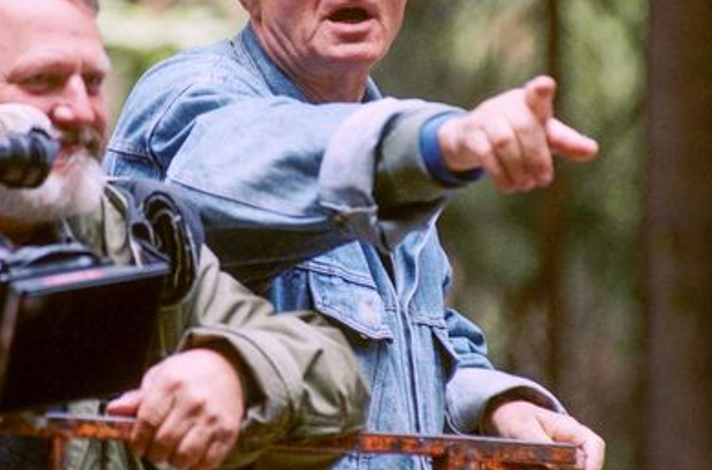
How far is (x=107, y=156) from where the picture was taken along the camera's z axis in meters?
6.65

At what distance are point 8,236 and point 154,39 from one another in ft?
38.0

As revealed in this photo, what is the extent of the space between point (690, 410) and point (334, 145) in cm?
1195

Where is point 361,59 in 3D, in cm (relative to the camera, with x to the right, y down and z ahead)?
(1, -29, 639)

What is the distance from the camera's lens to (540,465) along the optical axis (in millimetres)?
5637

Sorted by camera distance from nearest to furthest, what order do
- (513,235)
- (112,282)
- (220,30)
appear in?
(112,282) → (220,30) → (513,235)

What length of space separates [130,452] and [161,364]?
1.65 feet

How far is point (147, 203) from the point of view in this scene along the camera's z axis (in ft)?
17.7

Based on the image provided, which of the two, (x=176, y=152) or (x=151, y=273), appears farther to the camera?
(x=176, y=152)

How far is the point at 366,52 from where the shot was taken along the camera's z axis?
6378 millimetres

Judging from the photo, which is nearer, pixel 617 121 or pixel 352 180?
pixel 352 180

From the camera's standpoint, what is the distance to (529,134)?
182 inches

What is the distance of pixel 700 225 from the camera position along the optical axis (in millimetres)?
17010

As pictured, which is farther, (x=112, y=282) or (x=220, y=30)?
(x=220, y=30)

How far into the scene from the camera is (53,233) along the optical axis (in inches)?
208

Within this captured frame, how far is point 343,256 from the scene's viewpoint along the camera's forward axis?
242 inches

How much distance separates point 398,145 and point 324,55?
1309 millimetres

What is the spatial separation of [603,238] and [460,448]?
16.1 m

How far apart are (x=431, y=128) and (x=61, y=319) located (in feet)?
2.37

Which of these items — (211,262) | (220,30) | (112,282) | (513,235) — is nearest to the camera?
(112,282)

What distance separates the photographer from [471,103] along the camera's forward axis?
20858 mm

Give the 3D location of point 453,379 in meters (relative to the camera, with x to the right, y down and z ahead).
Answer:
(0.16, 0.24, 6.49)

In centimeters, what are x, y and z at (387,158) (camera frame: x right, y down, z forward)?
(4, -10, 511)
